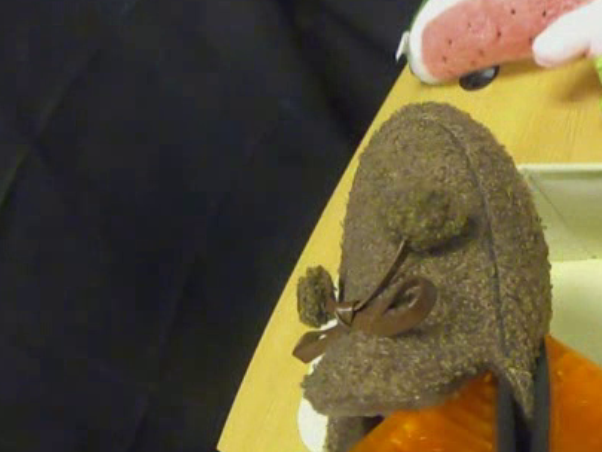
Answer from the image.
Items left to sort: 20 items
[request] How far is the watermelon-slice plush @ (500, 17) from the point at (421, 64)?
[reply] approx 14.0 centimeters
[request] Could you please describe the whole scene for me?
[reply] A fuzzy brown item with a ribbon bow and pom-poms is in front of a light wooden table, with orange parts at the bottom edge of the view. A pink plush with dark marks and a white and green edge lies near the top, and part of a pale box-like item is visible on the right. Dark fabric or a dark background fills the left side.
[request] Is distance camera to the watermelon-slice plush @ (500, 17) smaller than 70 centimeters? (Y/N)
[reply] Y
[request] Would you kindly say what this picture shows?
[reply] A fuzzy brown item with a brown ribbon bow is seen close up over a light wooden surface, with orange parts at the bottom edge and a pink and white plush at the top.
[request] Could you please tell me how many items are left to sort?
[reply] 20 items
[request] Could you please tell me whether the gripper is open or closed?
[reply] I can't tell for certain from this view.
